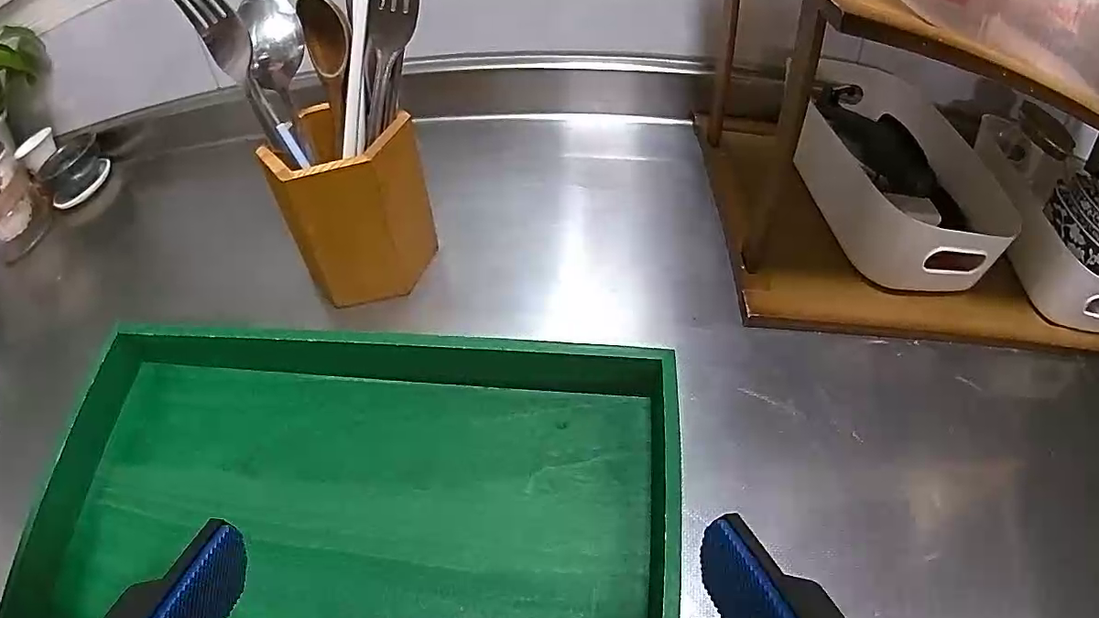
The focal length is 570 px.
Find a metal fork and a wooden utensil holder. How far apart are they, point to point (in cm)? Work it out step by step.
Metal fork: pixel (208, 12), depth ≈ 23.1 cm
Wooden utensil holder: pixel (361, 222), depth ≈ 29.2 cm
Offset in the image plane ≈ 13.5 cm
Depth offset = 29.2 - 23.1 = 6.1 cm
Straight-line distance = √(offset in the image plane² + depth offset²) = √(13.5² + 6.1²) = 14.8 cm
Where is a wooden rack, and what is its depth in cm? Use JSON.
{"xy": [793, 272], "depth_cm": 30.7}
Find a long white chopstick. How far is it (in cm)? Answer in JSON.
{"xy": [356, 119], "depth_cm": 26.6}
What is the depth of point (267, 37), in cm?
26.2
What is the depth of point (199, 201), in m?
0.438
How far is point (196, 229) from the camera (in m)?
0.416
